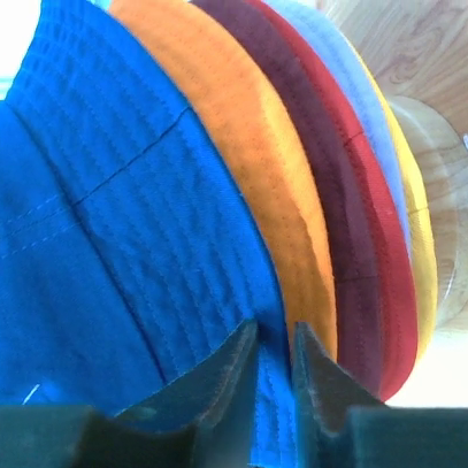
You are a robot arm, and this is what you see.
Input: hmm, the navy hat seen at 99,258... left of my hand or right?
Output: left
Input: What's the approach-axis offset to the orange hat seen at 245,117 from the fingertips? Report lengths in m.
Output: 0.042
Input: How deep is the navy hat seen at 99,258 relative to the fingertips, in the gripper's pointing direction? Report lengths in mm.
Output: 22
